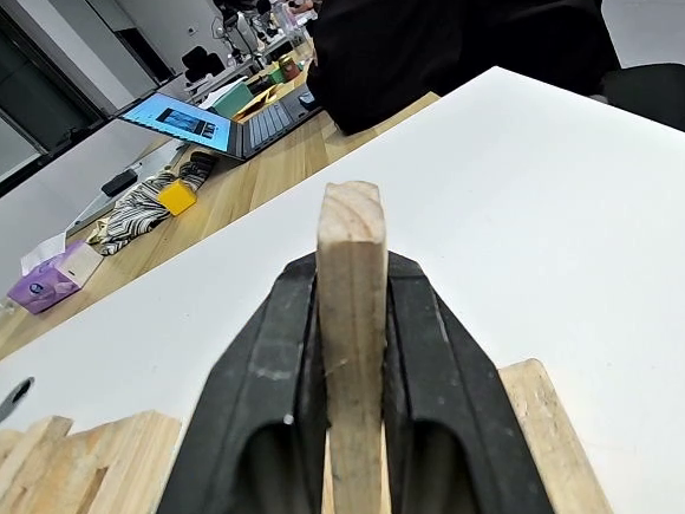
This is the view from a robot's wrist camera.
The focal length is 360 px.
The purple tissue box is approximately 7 cm in width.
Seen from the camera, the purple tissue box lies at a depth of 65 cm.
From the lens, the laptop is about 84 cm away.
